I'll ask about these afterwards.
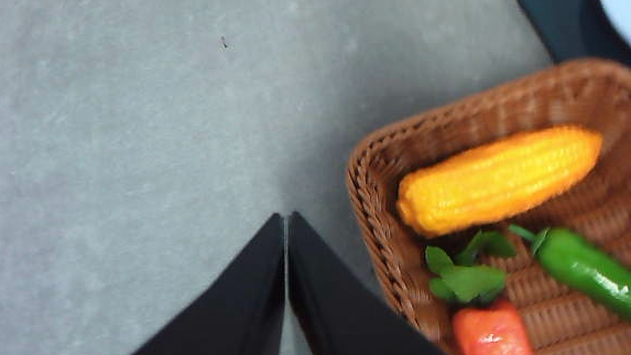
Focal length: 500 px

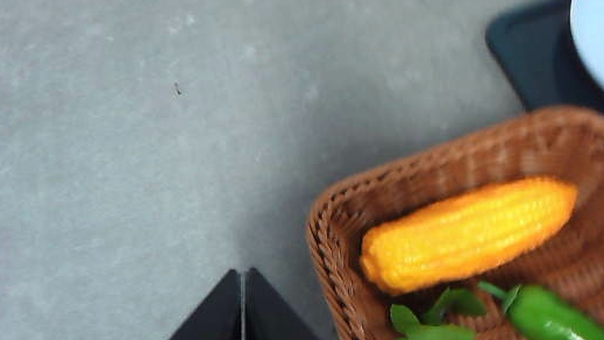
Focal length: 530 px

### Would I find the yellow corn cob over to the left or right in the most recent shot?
right

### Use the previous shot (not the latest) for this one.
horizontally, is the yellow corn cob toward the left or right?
right

